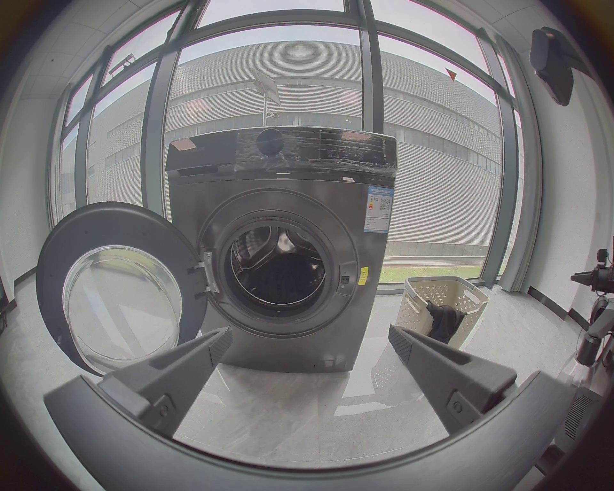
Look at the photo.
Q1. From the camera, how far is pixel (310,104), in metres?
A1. It's about 0.813 metres away.

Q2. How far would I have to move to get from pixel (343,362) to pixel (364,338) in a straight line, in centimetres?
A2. Around 27.3 centimetres, point to point.

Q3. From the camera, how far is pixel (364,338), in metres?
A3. 0.764 metres.

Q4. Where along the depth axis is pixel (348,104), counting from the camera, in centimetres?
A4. 81.0 centimetres or so.

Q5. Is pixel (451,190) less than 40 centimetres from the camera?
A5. no

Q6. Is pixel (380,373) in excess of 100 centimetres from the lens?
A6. no

